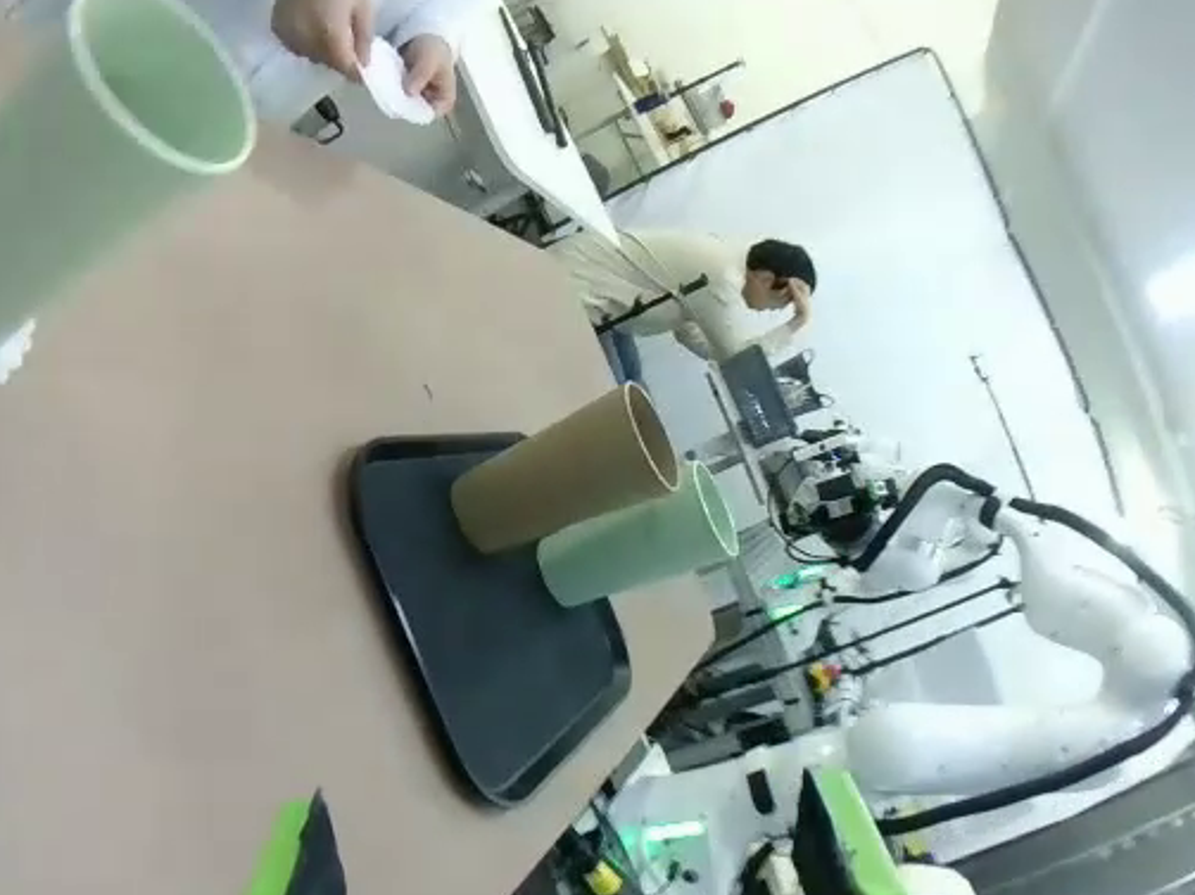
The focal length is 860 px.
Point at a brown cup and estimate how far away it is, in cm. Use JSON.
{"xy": [602, 461], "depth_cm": 58.3}
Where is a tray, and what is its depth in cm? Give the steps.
Location: (523, 675)
Opposite edges: (417, 437), (564, 756)
Apparent size = sqrt((564 - 417)^2 + (756 - 437)^2) = 351 px
Actual size ≈ 25.9 cm
Distance from the camera = focal length * actual size / apparent size = 860 * 25.9 / 351 = 63.5 cm
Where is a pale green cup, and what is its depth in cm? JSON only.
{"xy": [48, 164], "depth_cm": 21.7}
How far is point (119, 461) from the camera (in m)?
0.363
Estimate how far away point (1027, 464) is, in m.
3.406
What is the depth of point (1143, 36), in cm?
216.5
